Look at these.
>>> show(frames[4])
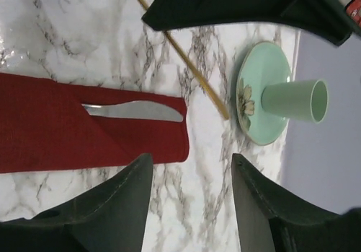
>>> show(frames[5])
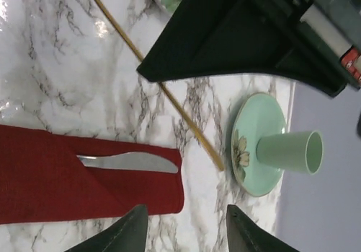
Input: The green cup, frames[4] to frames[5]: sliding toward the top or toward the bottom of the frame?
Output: toward the bottom
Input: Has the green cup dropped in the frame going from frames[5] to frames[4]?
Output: no
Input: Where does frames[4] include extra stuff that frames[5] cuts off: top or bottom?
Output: bottom
